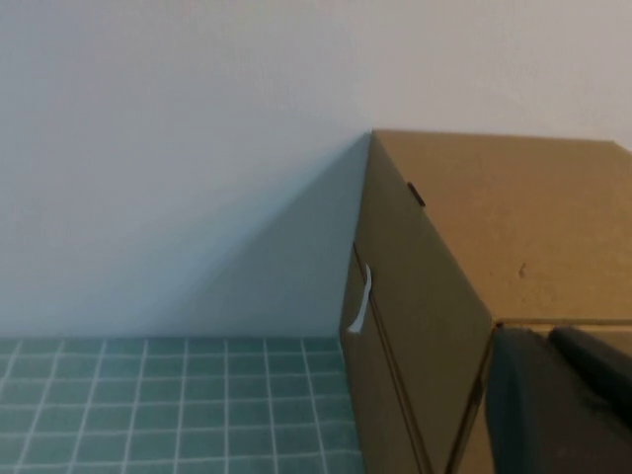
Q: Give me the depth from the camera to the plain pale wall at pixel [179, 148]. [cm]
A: About 63.8 cm.
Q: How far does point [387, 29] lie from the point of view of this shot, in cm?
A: 58.9 cm from the camera.
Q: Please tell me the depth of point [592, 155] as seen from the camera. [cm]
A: Looks like 62.8 cm.
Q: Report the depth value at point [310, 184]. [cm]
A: Looks like 67.1 cm.
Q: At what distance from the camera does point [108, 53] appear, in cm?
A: Close to 58.4 cm.
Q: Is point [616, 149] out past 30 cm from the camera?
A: yes
